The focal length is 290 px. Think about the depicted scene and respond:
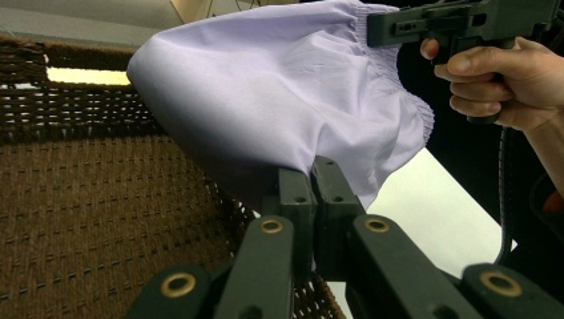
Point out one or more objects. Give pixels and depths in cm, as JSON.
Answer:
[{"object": "lilac cloth", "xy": [280, 105], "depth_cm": 13.6}]

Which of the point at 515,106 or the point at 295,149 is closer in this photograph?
the point at 295,149

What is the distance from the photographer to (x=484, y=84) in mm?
259

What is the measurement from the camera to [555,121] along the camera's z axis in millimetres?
262

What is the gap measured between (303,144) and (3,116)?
1.185 ft

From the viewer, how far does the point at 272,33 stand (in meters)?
0.201

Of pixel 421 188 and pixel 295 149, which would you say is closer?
pixel 295 149

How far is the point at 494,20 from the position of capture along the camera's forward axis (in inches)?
8.06

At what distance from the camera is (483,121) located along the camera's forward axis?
0.277 meters

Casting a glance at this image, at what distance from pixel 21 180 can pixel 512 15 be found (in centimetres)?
45.8

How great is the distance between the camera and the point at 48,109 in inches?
12.76

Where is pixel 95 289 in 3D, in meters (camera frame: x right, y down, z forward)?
(-0.171, 0.119, 0.263)

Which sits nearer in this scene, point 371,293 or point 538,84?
point 371,293

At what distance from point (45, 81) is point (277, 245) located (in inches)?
13.97

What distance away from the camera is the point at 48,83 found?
0.302m

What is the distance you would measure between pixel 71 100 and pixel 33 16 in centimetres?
157.0

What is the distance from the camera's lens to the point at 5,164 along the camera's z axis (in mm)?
299

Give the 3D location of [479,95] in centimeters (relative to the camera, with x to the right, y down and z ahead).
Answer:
(18.1, -5.9, 26.2)
